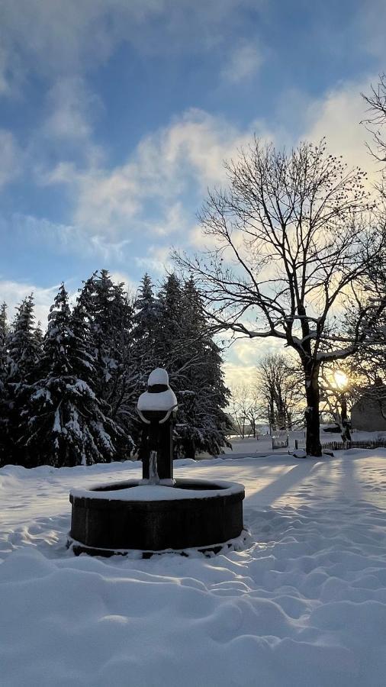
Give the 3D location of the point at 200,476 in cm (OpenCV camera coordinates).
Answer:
(21, 385, 1391)

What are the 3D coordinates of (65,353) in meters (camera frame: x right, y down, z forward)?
(-6.23, 0.47, 23.58)

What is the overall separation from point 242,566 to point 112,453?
66.3 ft

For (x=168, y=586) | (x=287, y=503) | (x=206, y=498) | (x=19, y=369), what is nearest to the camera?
(x=168, y=586)

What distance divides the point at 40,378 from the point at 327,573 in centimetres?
2252

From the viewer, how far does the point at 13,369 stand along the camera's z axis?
2636 centimetres

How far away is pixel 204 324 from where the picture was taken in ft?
69.4

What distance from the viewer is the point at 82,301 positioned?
27.3 meters

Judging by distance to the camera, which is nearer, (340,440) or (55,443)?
(55,443)

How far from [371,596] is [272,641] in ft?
4.30

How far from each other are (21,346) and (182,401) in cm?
1043

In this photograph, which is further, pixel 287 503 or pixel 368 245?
pixel 368 245

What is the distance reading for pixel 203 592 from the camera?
3785mm

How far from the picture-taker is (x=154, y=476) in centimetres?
702

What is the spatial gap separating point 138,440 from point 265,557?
28.0 m

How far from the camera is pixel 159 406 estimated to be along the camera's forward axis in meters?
6.95

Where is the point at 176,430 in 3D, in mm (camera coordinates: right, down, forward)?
(-1019, 5380, 29875)

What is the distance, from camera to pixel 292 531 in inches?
255

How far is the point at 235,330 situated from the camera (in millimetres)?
19375

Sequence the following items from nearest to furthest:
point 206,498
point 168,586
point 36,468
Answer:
point 168,586 → point 206,498 → point 36,468

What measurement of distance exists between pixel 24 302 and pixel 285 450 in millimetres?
26894

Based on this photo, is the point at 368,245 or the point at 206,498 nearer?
the point at 206,498

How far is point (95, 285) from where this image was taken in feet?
101
